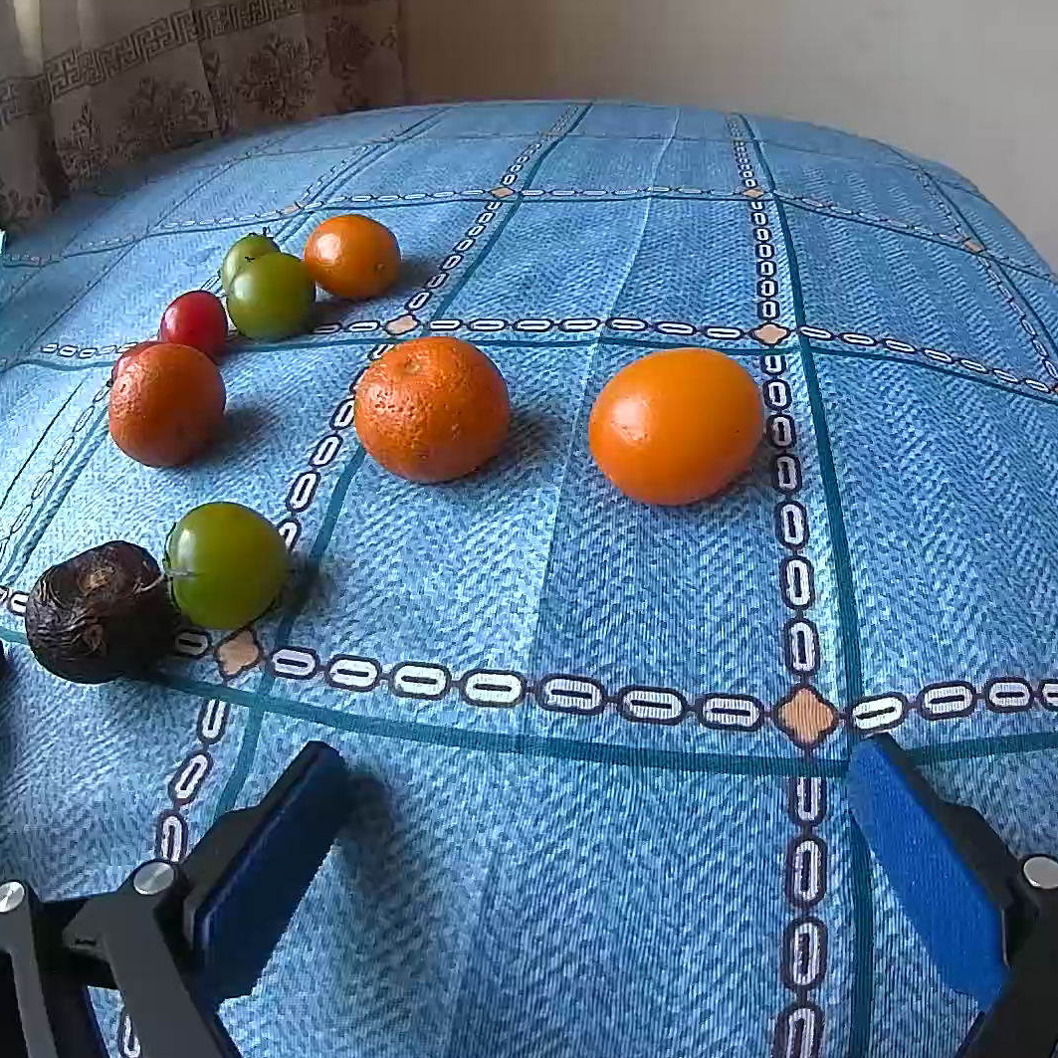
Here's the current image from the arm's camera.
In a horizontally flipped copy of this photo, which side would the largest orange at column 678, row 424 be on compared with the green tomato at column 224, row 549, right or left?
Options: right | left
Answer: left
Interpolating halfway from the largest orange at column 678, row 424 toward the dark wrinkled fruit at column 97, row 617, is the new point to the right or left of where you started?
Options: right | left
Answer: left
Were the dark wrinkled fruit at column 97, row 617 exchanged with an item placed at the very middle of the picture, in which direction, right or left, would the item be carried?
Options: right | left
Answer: left
